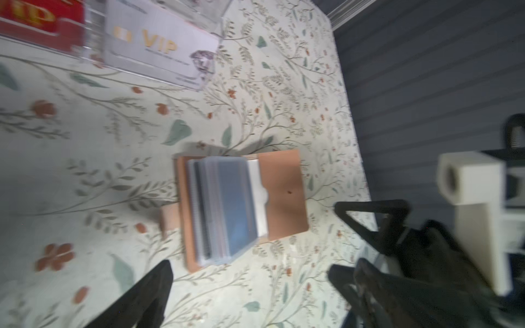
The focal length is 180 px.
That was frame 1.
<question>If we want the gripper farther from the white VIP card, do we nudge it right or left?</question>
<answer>right</answer>
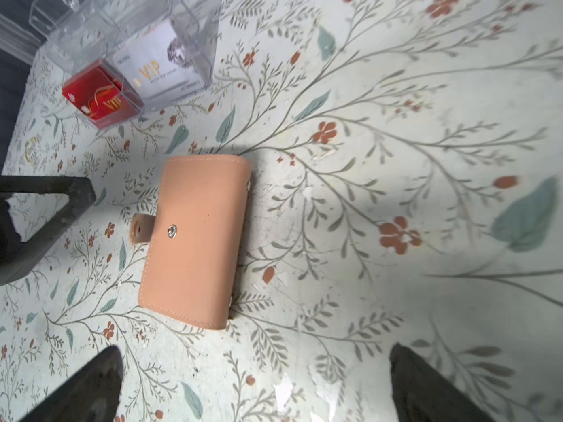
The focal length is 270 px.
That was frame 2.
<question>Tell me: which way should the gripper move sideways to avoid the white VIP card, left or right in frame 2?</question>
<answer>right</answer>
